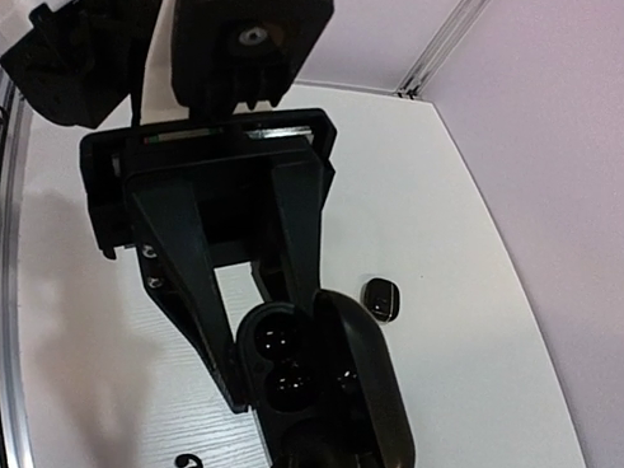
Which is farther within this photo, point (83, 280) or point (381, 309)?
point (381, 309)

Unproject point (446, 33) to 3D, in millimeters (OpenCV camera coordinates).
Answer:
(250, -377, 730)

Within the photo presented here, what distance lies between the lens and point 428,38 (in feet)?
2.479

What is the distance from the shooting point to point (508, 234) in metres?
0.676

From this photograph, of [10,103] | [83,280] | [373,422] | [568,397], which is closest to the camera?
[373,422]

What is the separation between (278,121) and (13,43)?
17.2 centimetres

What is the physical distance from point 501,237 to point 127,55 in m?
0.647

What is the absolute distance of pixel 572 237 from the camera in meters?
0.566

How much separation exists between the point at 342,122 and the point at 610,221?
0.435 m

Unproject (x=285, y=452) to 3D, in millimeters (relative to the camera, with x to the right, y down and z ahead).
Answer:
(-7, 58, 106)

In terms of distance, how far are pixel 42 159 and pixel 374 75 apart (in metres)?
0.620

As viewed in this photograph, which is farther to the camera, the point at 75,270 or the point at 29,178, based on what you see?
the point at 29,178

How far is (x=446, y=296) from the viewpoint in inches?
22.54

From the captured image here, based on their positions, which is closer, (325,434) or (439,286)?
(325,434)

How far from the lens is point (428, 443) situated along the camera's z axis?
451 millimetres

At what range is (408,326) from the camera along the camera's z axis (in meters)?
0.524

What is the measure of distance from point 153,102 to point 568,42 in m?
0.630

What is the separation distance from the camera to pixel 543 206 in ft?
2.002

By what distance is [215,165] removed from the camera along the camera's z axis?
0.146 meters

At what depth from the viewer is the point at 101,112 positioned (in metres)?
0.222

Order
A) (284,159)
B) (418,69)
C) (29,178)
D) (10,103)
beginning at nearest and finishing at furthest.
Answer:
(284,159) → (29,178) → (10,103) → (418,69)

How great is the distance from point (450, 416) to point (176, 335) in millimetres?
335

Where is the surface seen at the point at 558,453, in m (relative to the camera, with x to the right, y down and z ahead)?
(0.361, 0.318, 0.507)
